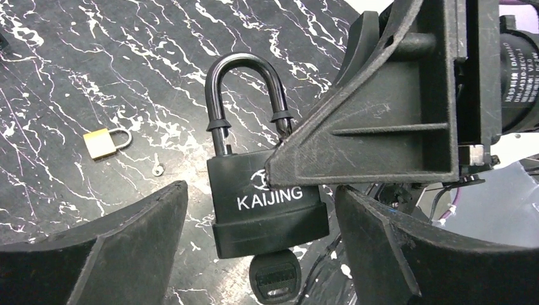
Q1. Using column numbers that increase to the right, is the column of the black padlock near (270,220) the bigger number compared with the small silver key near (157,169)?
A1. yes

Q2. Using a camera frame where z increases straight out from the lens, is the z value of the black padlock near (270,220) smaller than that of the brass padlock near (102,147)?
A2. yes

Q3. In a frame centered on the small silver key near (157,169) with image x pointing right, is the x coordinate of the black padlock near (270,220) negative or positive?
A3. positive

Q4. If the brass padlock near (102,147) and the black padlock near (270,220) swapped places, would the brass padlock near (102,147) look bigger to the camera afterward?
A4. yes

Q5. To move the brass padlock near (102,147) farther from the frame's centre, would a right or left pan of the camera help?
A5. right

